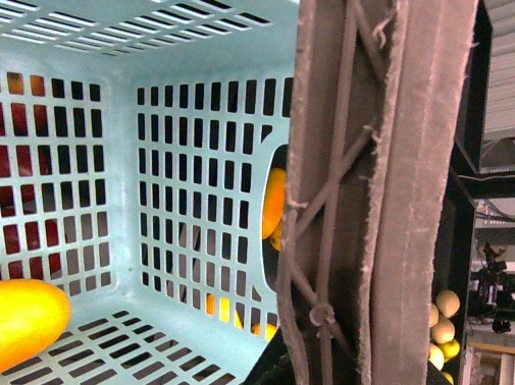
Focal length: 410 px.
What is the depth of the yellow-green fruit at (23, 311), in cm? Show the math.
True span: about 5.6 cm
Edge pixels: (23, 279), (23, 361)
Span in the image = 361 - 279 = 82 px
Depth = focal length * true span / span in the image = 410 * 5.6 / 82 = 28.0 cm
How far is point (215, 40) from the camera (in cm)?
24.5
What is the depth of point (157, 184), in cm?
35.3
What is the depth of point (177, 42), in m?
0.25
